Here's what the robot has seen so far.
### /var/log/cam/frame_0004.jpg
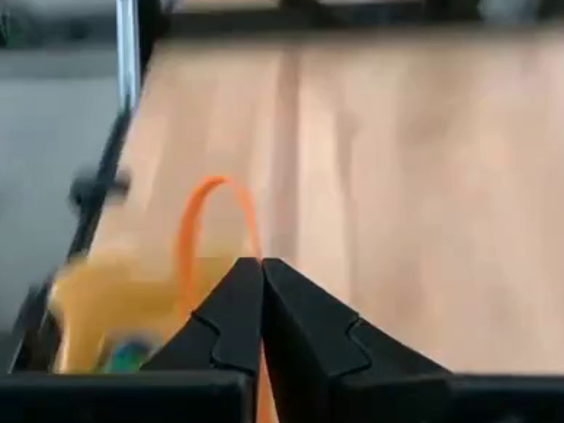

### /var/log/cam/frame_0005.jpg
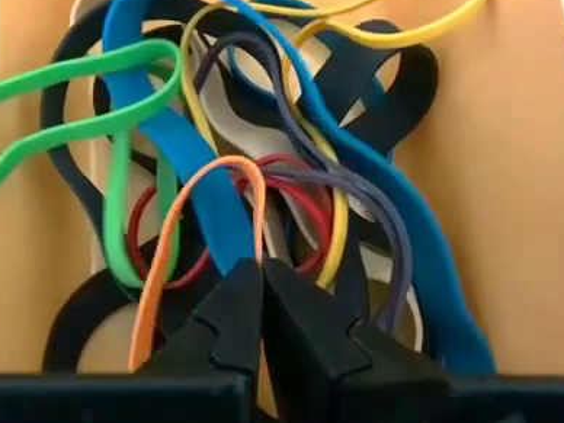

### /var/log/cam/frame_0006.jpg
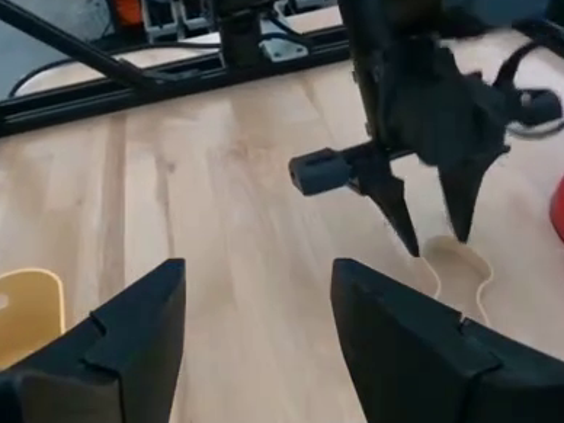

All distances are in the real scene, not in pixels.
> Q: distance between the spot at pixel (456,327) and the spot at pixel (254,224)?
36.5 centimetres.
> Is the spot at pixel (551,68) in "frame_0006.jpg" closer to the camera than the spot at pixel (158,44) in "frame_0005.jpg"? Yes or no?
No.
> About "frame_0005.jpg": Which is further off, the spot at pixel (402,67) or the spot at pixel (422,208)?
The spot at pixel (402,67).
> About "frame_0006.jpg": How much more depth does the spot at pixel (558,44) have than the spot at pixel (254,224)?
16.6 centimetres.
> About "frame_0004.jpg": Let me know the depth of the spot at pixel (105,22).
57.6 centimetres.
